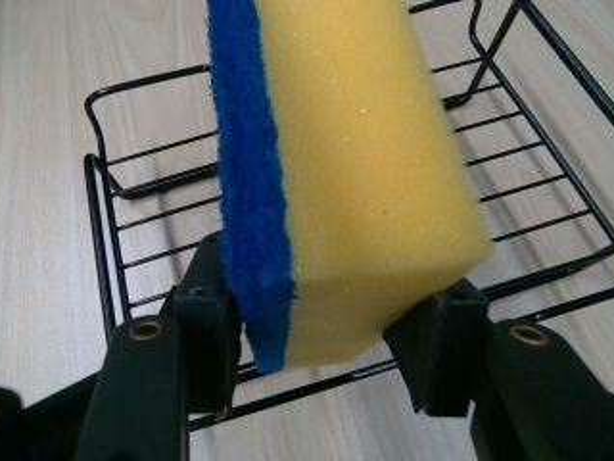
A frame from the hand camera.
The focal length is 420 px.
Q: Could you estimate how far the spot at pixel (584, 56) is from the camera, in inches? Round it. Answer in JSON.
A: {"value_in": 10}
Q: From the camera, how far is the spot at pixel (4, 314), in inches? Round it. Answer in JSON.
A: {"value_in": 8}
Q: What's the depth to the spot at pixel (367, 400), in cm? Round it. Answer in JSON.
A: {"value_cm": 18}
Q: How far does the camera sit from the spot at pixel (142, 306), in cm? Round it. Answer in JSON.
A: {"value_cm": 19}
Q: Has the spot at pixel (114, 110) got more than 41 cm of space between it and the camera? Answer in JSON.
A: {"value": false}
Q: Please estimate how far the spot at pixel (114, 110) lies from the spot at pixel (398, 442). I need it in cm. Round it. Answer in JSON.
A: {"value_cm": 23}
